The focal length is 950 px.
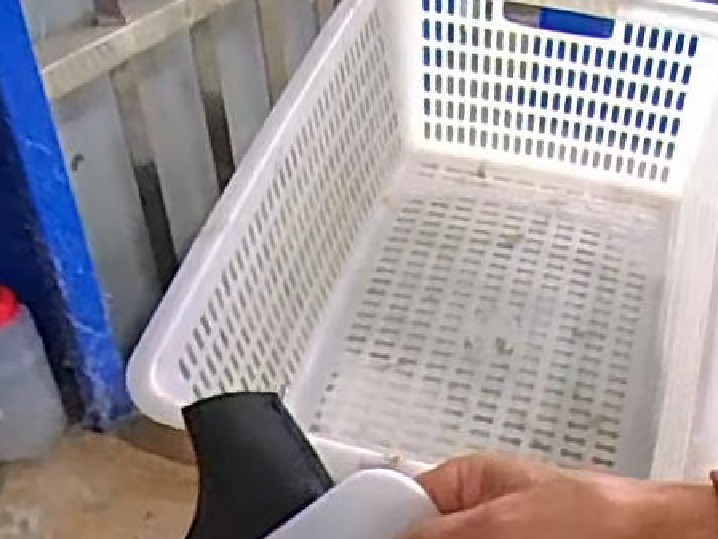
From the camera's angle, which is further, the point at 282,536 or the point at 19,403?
the point at 19,403

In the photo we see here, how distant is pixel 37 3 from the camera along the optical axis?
77.1cm

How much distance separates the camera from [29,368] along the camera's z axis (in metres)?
0.639

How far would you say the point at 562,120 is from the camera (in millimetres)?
1030

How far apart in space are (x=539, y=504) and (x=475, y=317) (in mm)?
565

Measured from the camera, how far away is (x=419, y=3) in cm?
97.9

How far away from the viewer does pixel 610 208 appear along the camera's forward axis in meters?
1.060

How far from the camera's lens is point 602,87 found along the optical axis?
985 millimetres

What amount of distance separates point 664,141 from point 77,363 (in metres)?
0.644

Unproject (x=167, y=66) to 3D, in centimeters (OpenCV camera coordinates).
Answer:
(-16.3, -17.8, 86.7)

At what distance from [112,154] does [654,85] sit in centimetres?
53.1

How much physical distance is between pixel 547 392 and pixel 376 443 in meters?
0.167

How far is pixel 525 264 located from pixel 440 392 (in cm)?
18.5

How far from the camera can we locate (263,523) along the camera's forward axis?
0.418 m

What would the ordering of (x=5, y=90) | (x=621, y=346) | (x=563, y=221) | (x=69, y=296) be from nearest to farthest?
1. (x=5, y=90)
2. (x=69, y=296)
3. (x=621, y=346)
4. (x=563, y=221)

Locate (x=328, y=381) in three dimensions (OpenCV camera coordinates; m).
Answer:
(-0.025, 0.104, 0.902)

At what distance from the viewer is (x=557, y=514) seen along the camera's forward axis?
380mm

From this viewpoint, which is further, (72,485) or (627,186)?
(627,186)

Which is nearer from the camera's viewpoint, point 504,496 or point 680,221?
point 504,496

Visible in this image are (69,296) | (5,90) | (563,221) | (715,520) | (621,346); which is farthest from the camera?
(563,221)

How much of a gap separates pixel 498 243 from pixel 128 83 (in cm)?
40.1

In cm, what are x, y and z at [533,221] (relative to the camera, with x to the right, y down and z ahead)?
(19.2, -5.3, 102.3)

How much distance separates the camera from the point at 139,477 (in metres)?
0.630
